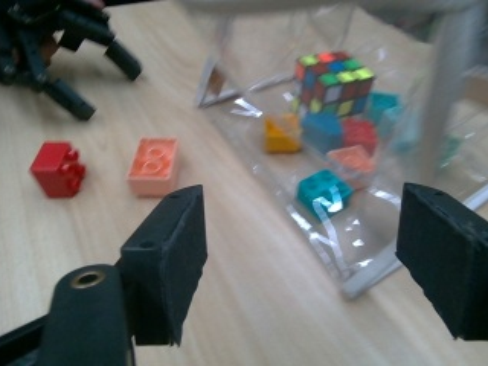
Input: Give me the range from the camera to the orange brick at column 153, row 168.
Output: 0.262 meters.
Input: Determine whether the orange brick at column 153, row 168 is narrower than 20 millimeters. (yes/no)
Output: No.
